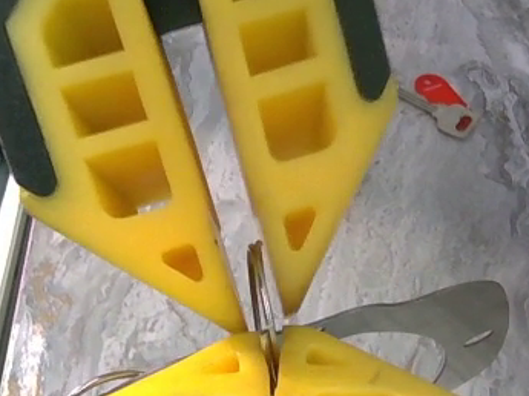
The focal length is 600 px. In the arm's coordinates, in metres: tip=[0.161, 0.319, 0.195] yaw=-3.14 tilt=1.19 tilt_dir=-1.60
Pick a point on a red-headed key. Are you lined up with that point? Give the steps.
Red-headed key: at (440, 95)
Going straight down, the gripper lands: below the image
Offset right in the image ≈ 0.122 m
Offset up in the image ≈ 0.240 m
Image right, in the arm's axes = (cos(yaw), sin(yaw)) = (cos(-3.14), sin(-3.14)) = (-1.000, -0.002)
Image up, in the arm's axes = (-sin(yaw), cos(yaw)) = (0.002, -1.000)
Move = offset right × image right + offset up × image up = 0.122 × (-1.000, -0.002) + 0.240 × (0.002, -1.000) = (-0.122, -0.240) m
Goal = tip + move = (0.161, 0.319) + (-0.122, -0.240) = (0.039, 0.079) m
Distance to move = √((-0.122)² + (-0.240)²) = 0.269 m
Lined up (within 0.02 m)? 0.269 ≥ 0.02, so no
